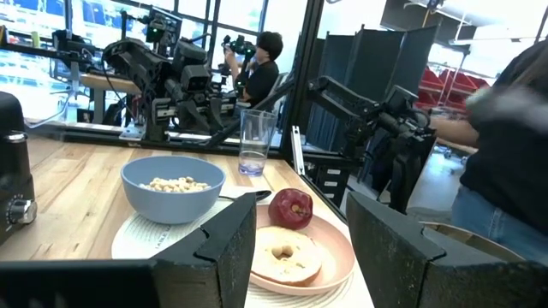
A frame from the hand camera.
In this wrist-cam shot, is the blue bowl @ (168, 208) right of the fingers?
No.
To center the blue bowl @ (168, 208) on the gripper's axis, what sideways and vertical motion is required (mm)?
Left by 157 millimetres and down by 137 millimetres.
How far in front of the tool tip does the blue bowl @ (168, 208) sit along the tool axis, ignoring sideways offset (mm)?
Around 230 millimetres.
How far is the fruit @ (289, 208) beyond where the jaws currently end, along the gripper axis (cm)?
Around 26.5 centimetres.
